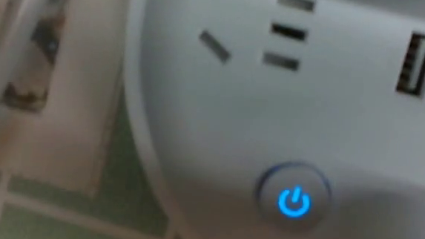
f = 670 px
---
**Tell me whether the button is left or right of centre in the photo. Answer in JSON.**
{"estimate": "right"}

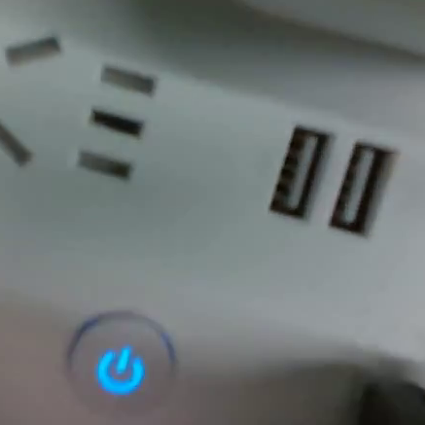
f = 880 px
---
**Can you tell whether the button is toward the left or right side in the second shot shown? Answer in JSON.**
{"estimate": "left"}

